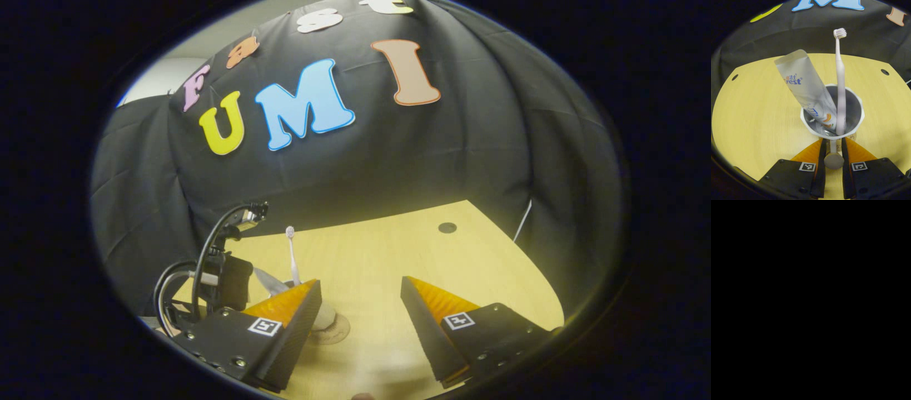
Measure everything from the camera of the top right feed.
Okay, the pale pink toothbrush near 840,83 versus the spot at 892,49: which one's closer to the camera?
the pale pink toothbrush near 840,83
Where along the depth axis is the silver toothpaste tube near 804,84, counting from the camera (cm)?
6.9 cm
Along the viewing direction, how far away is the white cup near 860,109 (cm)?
10.1 cm
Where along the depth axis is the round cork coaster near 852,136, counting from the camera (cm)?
19.2 cm
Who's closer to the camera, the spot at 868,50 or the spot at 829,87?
the spot at 829,87
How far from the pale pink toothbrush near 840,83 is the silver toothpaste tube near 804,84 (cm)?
5.0 cm
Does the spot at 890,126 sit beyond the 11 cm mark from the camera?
yes
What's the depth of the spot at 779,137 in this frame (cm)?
20.7 cm
